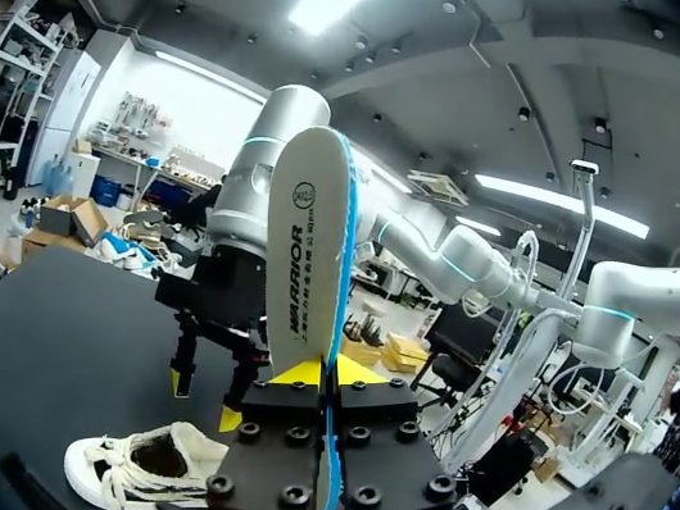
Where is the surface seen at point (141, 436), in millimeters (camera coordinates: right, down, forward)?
(-202, 186, 173)

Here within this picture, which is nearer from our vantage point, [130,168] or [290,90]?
[290,90]

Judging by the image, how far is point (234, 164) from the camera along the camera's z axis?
285 mm

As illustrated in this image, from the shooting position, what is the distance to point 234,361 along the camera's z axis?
1.728ft

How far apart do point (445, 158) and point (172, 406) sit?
5.714 m

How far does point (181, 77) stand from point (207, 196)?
2.597 meters

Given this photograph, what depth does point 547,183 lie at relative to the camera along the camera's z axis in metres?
3.527

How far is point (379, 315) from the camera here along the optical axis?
3.109 metres

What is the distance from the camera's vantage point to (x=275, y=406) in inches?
2.78

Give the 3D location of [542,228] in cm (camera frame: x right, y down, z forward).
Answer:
(396.1, -52.8, 422.1)

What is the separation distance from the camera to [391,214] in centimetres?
69.5

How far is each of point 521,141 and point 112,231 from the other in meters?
4.704

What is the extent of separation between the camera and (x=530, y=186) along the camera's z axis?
2.637 m

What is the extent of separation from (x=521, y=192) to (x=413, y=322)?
3.189m

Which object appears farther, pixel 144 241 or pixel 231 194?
pixel 144 241

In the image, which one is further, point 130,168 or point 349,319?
point 130,168

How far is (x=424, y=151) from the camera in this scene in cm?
527.3
